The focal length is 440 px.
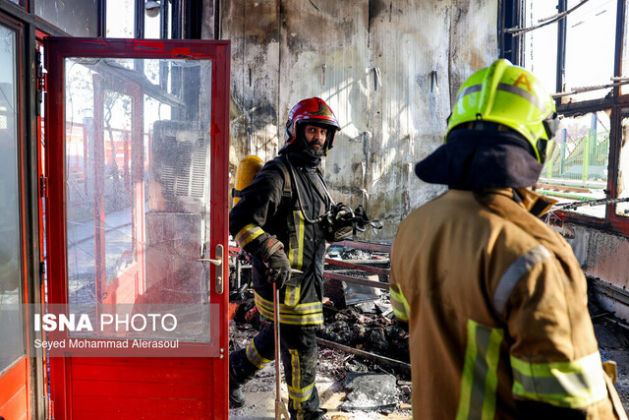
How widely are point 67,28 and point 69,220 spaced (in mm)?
1239

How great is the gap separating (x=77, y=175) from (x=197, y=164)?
71 centimetres

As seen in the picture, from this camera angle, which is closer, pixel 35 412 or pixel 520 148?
pixel 520 148

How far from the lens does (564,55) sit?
636 cm

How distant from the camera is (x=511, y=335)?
1023 mm

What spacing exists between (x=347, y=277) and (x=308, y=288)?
1.35 metres

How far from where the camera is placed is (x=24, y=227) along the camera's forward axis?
2420mm

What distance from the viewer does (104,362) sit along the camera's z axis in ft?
8.89

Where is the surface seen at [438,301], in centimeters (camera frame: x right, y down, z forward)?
(34, 25, 118)

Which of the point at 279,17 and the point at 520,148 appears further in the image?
the point at 279,17

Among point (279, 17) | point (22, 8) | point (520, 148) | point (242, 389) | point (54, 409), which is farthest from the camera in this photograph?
point (279, 17)

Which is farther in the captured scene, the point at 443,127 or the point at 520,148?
the point at 443,127

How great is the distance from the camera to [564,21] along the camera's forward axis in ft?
20.8

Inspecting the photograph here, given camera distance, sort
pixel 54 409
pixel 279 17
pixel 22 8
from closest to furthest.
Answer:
pixel 22 8
pixel 54 409
pixel 279 17

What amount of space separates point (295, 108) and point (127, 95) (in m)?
1.23

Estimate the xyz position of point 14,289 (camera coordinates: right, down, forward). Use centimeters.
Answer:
(-166, 44, 241)

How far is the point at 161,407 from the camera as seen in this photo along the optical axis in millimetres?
2736

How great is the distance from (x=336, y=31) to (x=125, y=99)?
578 centimetres

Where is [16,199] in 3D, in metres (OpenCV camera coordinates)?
(-1.63, -0.06, 2.39)

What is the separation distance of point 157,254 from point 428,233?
1.98 m

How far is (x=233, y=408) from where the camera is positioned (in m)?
3.51

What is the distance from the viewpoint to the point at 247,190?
297 centimetres

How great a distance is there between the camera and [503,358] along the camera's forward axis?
108 centimetres
